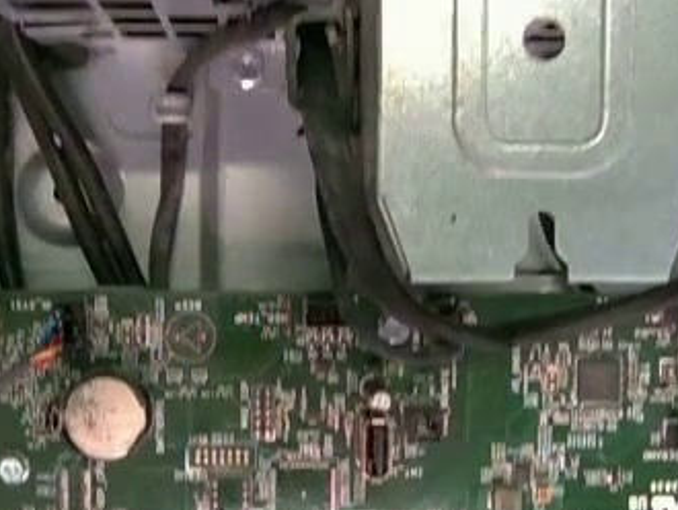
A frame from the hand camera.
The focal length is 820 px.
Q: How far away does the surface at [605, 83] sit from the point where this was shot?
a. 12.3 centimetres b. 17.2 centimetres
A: a
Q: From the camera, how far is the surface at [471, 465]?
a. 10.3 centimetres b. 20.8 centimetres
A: b
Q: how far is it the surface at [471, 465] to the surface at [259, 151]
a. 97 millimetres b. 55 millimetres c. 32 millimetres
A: a
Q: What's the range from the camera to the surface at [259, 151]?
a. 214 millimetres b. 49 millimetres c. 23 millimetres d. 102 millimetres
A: a
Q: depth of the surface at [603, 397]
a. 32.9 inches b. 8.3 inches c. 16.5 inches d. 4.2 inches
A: b
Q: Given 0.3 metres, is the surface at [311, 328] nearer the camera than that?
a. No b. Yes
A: b
